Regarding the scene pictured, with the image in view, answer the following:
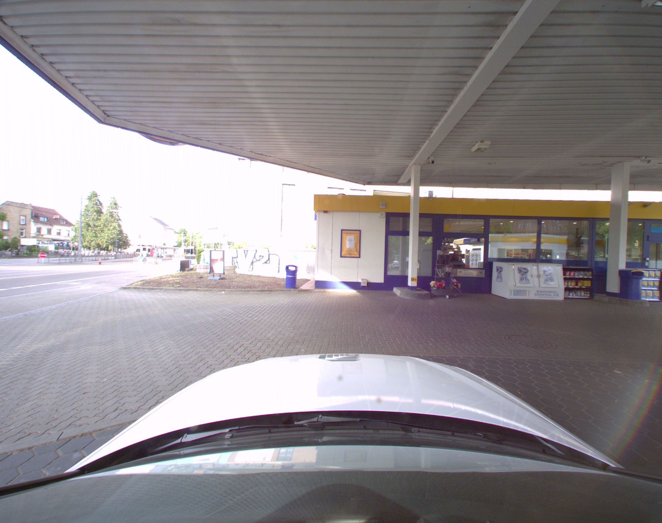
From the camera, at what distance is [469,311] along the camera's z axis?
6.54 meters

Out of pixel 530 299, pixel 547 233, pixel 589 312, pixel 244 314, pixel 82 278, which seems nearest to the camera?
pixel 244 314

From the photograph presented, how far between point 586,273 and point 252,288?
476 inches

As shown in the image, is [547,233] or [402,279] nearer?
[402,279]

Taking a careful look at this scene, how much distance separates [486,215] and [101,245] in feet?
282

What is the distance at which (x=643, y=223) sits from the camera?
8982 millimetres

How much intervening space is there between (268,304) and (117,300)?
554 centimetres

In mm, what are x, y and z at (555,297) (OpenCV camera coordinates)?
(7315, 1234, 8232)

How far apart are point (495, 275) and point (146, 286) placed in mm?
14285

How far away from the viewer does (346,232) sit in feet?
30.6

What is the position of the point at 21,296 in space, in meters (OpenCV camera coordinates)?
(-12.16, 1.38, 9.57)

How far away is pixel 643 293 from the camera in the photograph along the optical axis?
8541mm

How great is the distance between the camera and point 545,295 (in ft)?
27.0

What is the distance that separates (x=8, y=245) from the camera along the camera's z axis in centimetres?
3858

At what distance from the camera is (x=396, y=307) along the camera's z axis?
6.79 metres

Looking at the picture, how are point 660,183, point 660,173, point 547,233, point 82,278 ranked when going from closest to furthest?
point 660,173 → point 660,183 → point 547,233 → point 82,278

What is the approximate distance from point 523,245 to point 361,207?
35.1 feet

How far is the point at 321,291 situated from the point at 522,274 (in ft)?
22.4

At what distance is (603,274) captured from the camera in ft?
29.6

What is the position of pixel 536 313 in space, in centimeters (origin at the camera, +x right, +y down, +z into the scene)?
(519, 137, 639)

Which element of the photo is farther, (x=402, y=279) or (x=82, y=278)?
(x=82, y=278)

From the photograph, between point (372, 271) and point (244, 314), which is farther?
point (372, 271)

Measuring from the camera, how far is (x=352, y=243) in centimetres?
931
